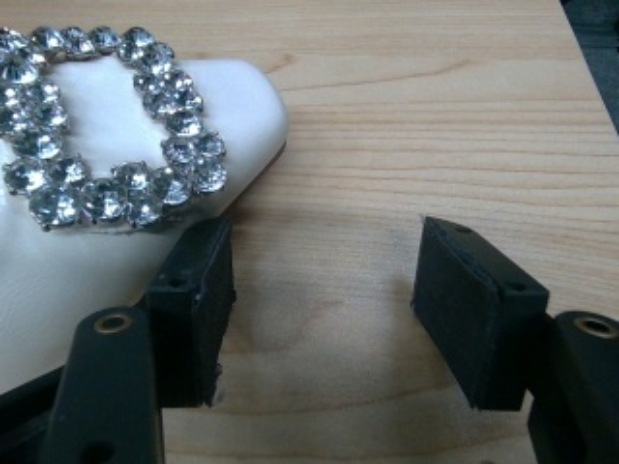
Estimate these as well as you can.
For this photo, is point (449, 213) or the jewelled buckle at (101, 136) closer to the camera?
Answer: The jewelled buckle at (101, 136)
Give the depth of point (412, 321) relative to the camera. (Unit: cm)
Answer: 11.0 cm
Check whether the distance from the camera to point (10, 62) is below 6 cm.
Answer: Nope
Tell me which of point (389, 360) and point (457, 58) is more distant from the lens.
Answer: Point (457, 58)
